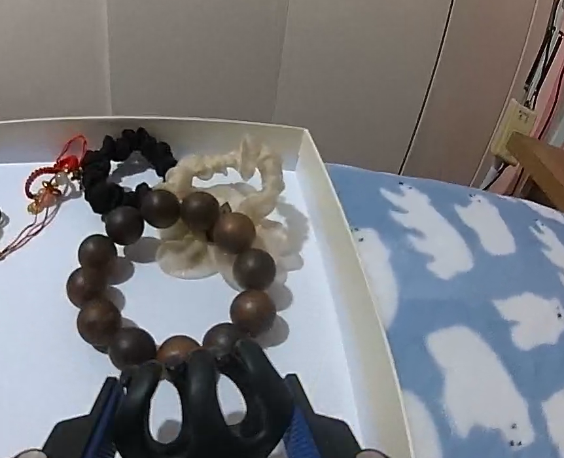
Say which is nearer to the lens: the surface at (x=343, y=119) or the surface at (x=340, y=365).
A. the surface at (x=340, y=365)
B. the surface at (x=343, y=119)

A.

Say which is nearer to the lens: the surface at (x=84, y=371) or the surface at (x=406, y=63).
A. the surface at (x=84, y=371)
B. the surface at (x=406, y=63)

A.

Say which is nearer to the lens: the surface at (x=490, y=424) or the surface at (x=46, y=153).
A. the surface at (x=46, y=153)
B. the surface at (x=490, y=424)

B.

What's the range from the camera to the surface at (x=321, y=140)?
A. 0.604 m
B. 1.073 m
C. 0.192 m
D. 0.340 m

B.

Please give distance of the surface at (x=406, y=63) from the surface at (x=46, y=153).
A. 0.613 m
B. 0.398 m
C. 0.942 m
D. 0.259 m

C.

